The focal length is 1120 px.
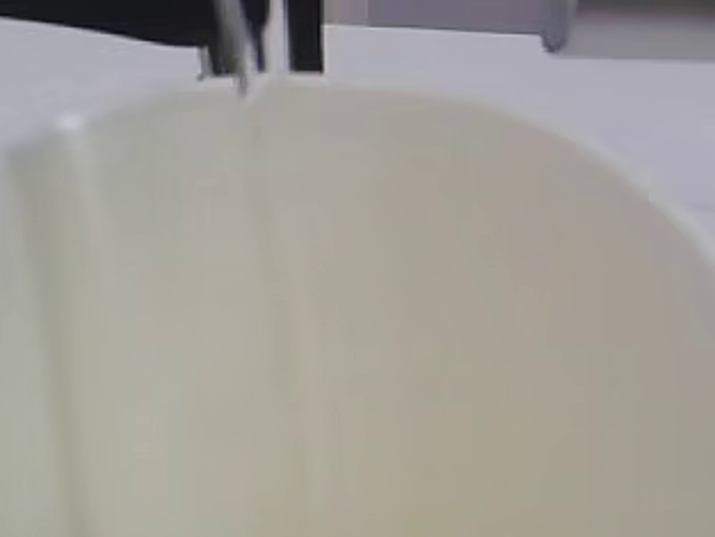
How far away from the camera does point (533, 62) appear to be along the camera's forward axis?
525mm

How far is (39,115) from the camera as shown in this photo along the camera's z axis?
18.80 inches

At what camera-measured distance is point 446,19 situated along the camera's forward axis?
1.724 m

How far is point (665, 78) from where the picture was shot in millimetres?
506

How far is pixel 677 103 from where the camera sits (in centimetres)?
48.0

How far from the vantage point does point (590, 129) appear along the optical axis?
457 millimetres

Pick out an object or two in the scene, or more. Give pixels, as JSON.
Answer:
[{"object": "cup", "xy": [307, 517]}]

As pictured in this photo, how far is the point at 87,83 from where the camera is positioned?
50.9 cm
